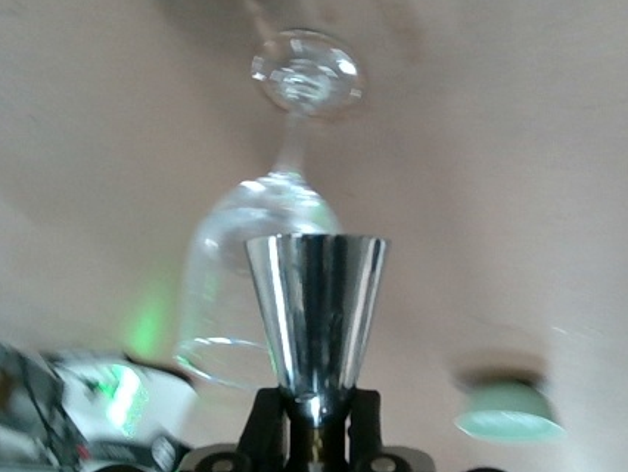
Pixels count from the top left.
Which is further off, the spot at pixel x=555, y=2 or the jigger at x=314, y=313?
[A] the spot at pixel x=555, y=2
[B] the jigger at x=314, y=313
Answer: [A] the spot at pixel x=555, y=2
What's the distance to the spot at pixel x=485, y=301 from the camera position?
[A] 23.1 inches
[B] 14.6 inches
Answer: [A] 23.1 inches
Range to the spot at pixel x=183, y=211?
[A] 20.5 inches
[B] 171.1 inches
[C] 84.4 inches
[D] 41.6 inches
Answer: [A] 20.5 inches
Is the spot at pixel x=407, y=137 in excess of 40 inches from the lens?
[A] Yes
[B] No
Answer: [B] No
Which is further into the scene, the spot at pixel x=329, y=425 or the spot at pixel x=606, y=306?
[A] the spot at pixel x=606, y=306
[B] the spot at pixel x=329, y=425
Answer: [A] the spot at pixel x=606, y=306
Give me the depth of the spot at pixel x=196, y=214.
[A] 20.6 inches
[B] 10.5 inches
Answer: [A] 20.6 inches
